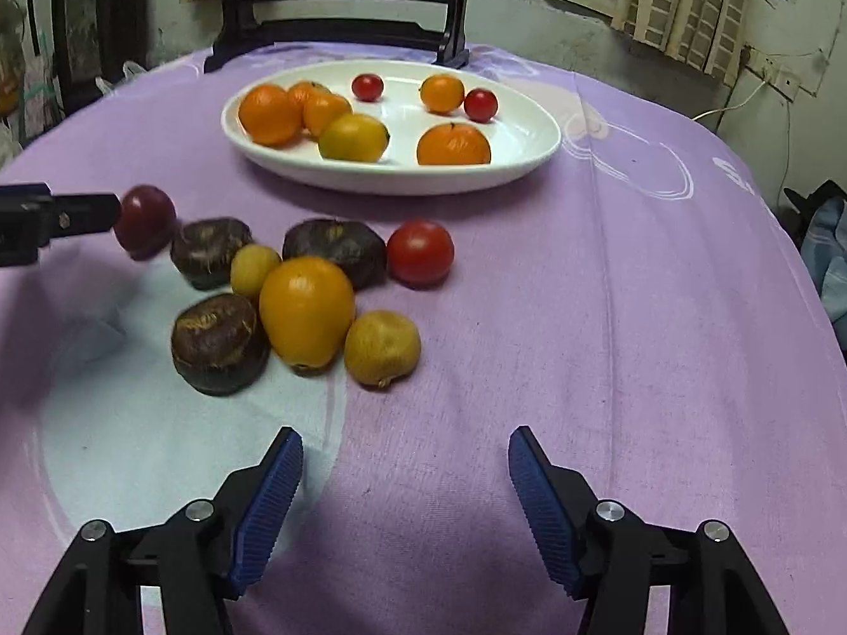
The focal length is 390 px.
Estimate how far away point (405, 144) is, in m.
0.26
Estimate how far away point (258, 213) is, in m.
0.21
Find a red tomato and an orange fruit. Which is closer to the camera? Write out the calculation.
Red tomato: at (420, 249), depth ≈ 16.8 cm
Orange fruit: at (455, 143), depth ≈ 20.0 cm
Compare the depths: 16.8 < 20.0
Closer: red tomato
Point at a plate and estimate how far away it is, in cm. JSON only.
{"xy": [523, 134], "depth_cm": 27.8}
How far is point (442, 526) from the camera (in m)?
0.12
